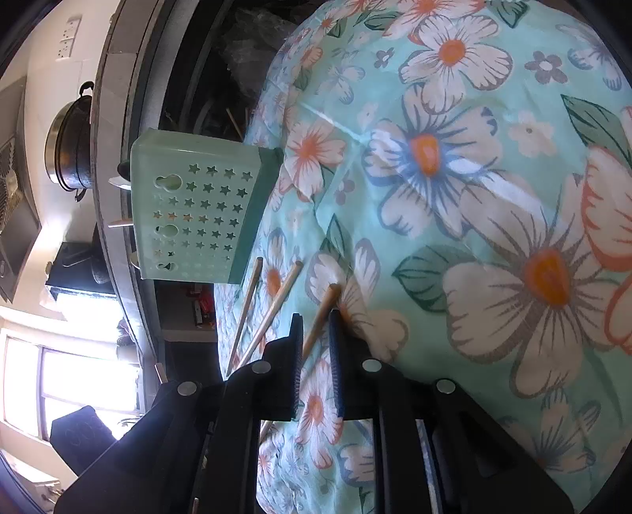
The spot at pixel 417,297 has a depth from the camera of 3.2 in.
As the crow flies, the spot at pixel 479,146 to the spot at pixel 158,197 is 9.4 in.
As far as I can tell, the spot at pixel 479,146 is 2.5 in from the camera.
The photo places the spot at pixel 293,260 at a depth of 6.3 in.
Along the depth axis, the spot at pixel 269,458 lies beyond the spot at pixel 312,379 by 1.8 in.
